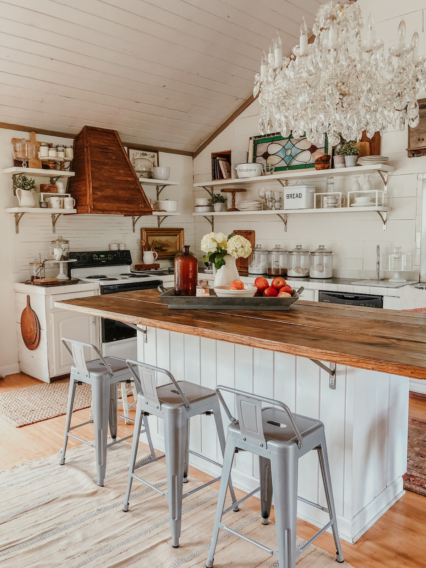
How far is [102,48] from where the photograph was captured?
12.5ft

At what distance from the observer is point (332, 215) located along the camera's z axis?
465 cm

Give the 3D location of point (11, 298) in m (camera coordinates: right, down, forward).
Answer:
(-1.96, 0.14, 4.46)

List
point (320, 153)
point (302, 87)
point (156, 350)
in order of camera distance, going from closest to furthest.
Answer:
point (302, 87) → point (156, 350) → point (320, 153)

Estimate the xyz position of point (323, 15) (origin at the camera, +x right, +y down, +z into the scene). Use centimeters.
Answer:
(52, -127, 218)

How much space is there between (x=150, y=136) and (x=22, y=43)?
192 centimetres

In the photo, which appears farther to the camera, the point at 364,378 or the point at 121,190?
the point at 121,190

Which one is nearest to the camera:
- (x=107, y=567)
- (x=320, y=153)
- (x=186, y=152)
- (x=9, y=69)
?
(x=107, y=567)

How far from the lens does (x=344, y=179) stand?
453cm

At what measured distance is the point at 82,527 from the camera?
85.7 inches

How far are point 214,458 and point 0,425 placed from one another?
5.80 ft

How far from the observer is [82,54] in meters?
3.80

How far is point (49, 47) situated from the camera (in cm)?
362

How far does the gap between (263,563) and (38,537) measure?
104 cm

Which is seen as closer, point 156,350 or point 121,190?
point 156,350

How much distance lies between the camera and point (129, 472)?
2.45 metres

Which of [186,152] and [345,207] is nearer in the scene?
[345,207]

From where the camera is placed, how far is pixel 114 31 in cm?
367

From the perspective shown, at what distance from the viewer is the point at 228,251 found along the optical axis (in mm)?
2533

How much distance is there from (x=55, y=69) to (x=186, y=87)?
1379 mm

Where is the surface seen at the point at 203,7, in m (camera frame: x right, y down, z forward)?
(-0.08, -2.26, 3.74)

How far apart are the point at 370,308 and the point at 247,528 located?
120 cm

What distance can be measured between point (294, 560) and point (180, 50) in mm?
4042
